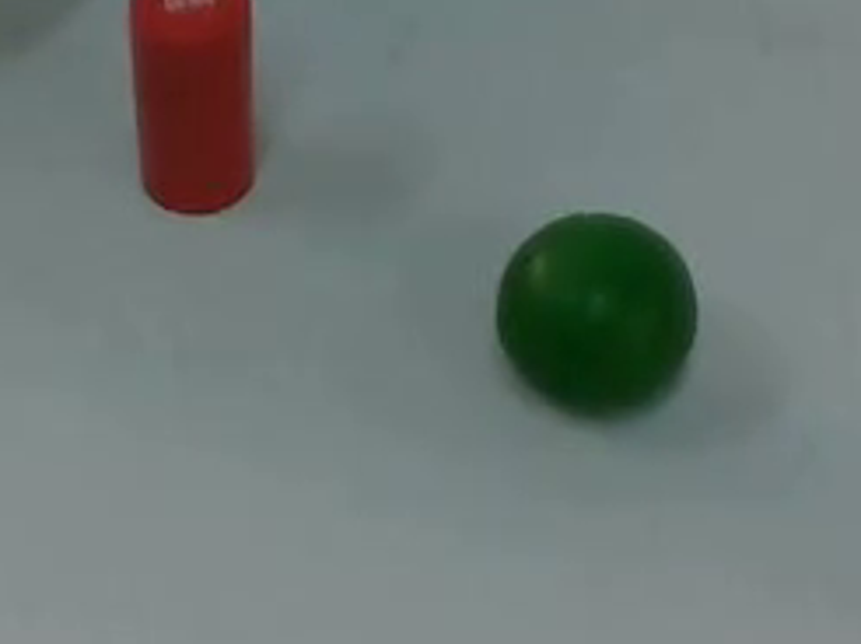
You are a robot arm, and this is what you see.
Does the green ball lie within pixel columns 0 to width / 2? no
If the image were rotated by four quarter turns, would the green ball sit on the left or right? right
